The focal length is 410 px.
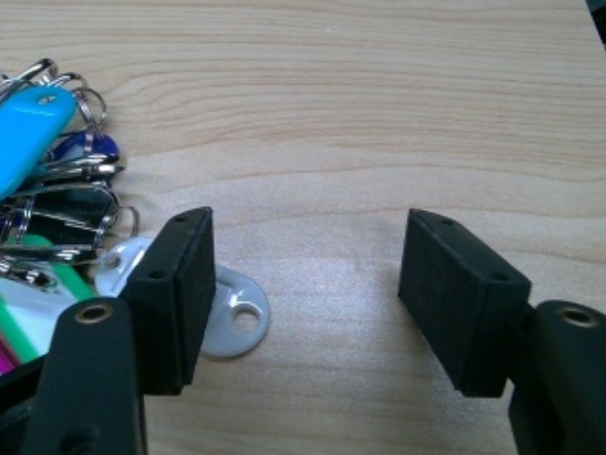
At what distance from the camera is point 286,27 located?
0.167 meters

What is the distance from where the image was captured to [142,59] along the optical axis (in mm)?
155

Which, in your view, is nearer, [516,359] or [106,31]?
[516,359]

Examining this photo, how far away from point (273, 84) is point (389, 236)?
0.235 ft

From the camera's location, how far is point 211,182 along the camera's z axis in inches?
5.03

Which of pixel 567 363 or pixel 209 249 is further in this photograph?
pixel 209 249

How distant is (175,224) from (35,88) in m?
0.079

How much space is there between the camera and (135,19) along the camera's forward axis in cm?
16.8

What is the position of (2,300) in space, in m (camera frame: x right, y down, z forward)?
(-0.075, 0.018, 0.098)

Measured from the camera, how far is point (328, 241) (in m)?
0.119

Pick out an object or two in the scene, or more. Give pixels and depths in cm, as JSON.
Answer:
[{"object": "white round tag", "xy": [237, 315], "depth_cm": 10.8}]

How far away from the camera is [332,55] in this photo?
15.9cm

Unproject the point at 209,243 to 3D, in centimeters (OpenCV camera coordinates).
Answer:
(-2.1, 0.4, 9.0)

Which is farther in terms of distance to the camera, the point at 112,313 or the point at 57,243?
the point at 57,243

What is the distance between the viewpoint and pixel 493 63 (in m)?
0.159

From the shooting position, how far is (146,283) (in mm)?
66

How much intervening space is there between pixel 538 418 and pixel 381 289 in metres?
0.053

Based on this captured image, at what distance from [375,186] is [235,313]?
0.058m
